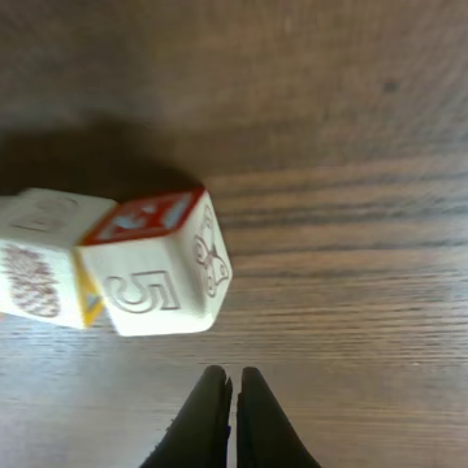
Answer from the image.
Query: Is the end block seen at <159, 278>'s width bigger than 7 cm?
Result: no
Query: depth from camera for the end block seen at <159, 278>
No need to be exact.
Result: Roughly 11 cm.
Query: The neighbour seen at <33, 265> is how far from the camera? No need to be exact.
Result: Depth: 12 cm.
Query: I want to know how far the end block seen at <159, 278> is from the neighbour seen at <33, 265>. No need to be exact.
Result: It comes to 4 cm.
